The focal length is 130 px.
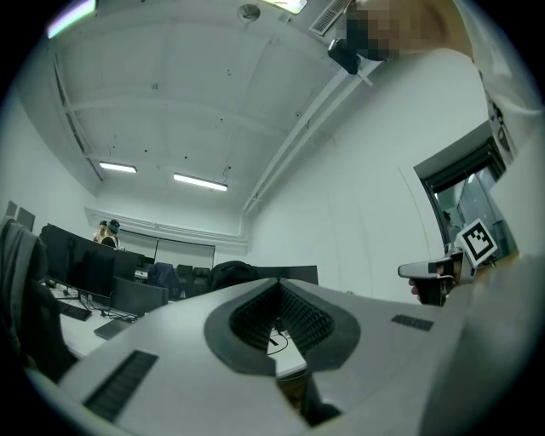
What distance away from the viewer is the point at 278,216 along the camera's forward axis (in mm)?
2366

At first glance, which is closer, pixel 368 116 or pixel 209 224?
pixel 368 116

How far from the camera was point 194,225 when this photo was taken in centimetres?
305.0

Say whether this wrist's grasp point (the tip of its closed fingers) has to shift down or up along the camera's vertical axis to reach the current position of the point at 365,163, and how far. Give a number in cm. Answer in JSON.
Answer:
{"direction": "up", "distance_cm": 55.2}

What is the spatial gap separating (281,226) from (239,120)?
1923 mm

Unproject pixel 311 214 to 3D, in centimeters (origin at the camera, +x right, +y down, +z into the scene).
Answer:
(48.0, -3.6, 161.4)

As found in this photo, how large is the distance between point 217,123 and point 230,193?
6.195 feet

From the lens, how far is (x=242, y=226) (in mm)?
3504

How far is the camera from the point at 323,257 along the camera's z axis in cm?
130.3

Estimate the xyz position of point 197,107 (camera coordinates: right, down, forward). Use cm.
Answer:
(-118.7, -171.4, 147.1)

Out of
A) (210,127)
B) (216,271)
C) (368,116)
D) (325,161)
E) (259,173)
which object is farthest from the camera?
(259,173)

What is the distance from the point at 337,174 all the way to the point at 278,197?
1399 millimetres

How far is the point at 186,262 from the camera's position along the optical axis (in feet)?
9.91

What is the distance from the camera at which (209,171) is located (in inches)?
110.29

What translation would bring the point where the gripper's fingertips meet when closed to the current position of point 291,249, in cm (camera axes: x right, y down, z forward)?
(25.1, 42.9, 171.9)

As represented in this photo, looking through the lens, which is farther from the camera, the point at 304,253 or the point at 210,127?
the point at 210,127

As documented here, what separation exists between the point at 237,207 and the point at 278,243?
207.9cm

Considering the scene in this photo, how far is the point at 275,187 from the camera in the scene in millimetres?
2785

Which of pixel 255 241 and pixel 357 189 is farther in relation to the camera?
pixel 255 241

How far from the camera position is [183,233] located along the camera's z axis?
2.90 metres

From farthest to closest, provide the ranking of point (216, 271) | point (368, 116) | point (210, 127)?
point (210, 127) > point (368, 116) > point (216, 271)

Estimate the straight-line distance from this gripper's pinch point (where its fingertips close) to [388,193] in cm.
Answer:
115.0

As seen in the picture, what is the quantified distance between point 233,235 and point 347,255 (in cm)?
289.1

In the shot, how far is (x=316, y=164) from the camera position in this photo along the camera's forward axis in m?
1.67

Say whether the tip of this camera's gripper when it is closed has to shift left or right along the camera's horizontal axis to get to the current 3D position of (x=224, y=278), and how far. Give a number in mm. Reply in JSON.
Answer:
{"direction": "left", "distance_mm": 267}

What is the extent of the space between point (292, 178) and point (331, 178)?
2.938 feet

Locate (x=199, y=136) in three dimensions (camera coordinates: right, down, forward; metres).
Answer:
(-1.394, -1.512, 1.988)
